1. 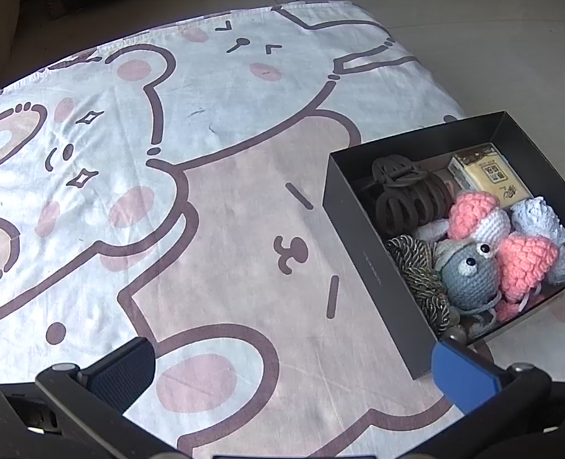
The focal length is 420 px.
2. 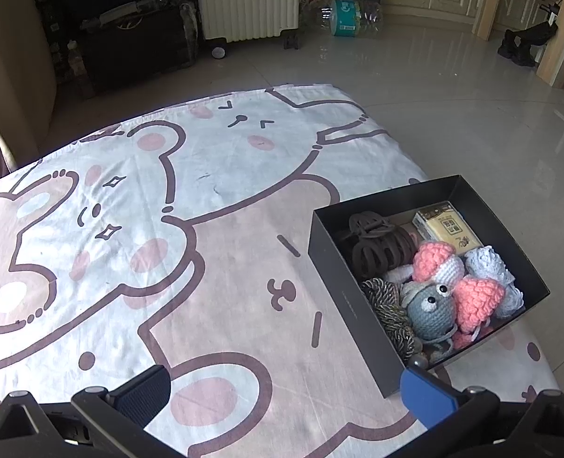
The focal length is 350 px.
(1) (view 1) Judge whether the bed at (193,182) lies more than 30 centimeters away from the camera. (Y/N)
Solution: Y
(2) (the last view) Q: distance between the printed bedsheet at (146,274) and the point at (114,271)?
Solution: 4.3 centimeters
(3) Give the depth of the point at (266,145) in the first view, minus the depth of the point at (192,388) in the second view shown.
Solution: 13.7 centimeters
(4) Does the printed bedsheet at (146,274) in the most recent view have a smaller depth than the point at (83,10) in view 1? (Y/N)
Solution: Y
